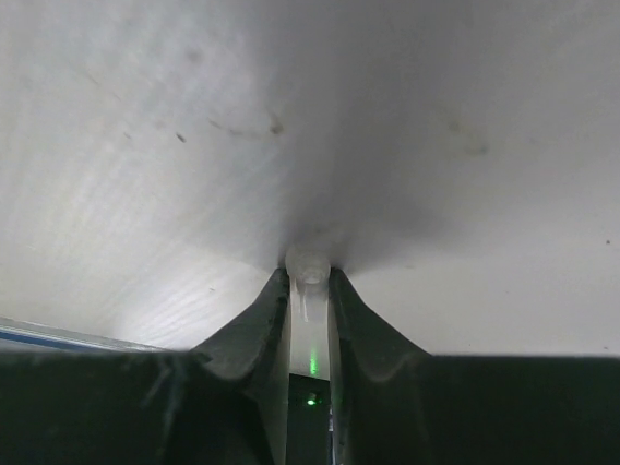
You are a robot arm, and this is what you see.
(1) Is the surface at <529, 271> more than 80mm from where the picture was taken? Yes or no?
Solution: yes
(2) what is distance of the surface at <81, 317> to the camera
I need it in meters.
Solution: 0.220m
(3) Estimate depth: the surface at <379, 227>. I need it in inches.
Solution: 4.7in
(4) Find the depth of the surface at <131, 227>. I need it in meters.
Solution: 0.130m
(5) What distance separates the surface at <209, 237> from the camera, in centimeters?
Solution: 13.2cm
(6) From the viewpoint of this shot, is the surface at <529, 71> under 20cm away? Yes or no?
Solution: yes
